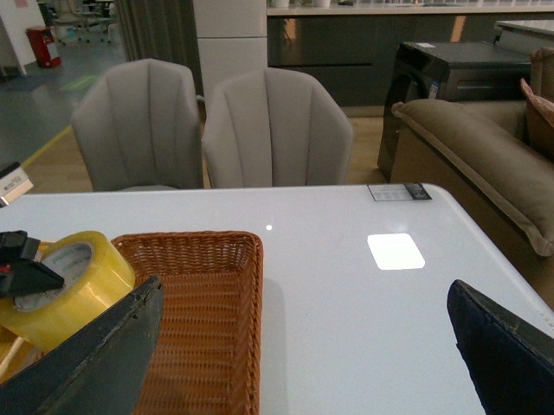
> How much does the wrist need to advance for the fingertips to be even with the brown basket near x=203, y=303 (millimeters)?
roughly 295 mm
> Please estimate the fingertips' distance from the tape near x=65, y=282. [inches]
roughly 12.7 in
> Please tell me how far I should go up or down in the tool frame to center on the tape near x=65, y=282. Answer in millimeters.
158 mm down
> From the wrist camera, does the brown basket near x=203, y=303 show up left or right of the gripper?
left
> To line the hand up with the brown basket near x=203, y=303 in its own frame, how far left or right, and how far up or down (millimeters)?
117 mm left and 300 mm down
